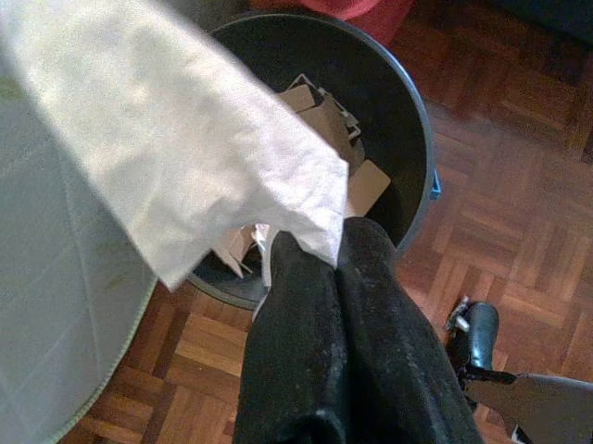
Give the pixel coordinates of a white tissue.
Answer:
(176,149)

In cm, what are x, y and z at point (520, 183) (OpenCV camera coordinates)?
(40.2, -6.8, 68.7)

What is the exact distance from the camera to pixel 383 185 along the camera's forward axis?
45.6cm

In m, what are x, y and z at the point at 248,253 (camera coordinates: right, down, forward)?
(-0.067, 0.043, 0.493)

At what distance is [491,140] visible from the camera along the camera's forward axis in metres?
0.692

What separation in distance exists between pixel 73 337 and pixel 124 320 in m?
0.121

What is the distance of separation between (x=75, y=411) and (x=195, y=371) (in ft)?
0.576

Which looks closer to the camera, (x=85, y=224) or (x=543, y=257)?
(x=85, y=224)

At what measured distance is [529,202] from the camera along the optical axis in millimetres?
685

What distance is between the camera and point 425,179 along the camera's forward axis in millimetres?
376

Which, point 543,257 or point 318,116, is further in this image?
point 543,257

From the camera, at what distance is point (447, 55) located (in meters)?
0.707

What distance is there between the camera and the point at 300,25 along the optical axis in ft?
1.349

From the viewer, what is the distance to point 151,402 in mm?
630

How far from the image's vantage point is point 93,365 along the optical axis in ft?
1.764

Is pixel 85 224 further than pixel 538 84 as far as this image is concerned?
No

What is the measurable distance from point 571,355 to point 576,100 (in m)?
0.474

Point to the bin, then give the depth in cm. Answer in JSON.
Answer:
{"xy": [422, 139], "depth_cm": 38.6}
